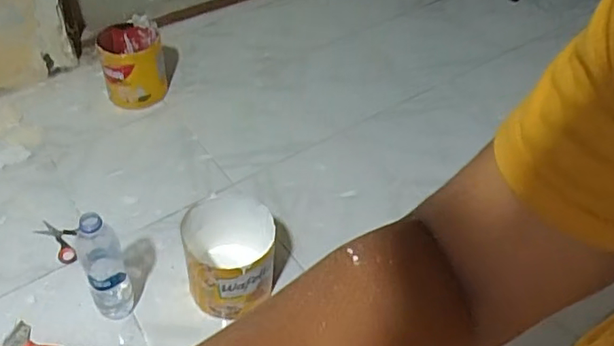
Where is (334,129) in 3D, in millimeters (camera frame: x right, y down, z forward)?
(64, -104, 1311)

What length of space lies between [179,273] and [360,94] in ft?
2.213

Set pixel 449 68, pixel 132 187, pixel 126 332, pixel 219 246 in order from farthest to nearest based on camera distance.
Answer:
pixel 449 68 → pixel 132 187 → pixel 219 246 → pixel 126 332

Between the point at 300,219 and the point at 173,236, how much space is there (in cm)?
25.5

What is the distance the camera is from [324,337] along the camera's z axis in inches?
10.40

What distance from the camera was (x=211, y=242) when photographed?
0.995 metres

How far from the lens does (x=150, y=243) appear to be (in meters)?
1.041

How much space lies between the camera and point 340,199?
1.163m

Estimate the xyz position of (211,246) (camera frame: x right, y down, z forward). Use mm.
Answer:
(-178, 137, 1003)

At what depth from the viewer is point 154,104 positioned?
132.7cm

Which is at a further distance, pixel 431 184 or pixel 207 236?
pixel 431 184

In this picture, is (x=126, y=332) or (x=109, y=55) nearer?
(x=126, y=332)

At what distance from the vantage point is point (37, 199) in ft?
3.585

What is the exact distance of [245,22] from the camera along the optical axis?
165.6cm

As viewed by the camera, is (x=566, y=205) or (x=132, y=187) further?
(x=132, y=187)

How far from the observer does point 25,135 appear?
123.0 cm

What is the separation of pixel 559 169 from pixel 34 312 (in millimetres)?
912

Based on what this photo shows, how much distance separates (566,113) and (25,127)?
1.260m

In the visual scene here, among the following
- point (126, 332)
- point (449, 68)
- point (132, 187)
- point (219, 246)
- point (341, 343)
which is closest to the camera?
point (341, 343)

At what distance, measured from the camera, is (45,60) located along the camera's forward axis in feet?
4.465

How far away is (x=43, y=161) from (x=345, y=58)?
84.1 cm

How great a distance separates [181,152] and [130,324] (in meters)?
0.415

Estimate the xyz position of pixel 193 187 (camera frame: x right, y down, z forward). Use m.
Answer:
(-0.243, 0.031, 1.141)
